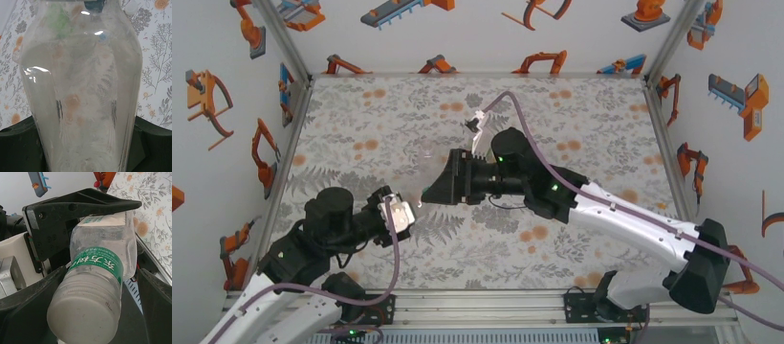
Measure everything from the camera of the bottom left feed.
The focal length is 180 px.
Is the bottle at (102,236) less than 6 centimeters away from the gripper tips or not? yes
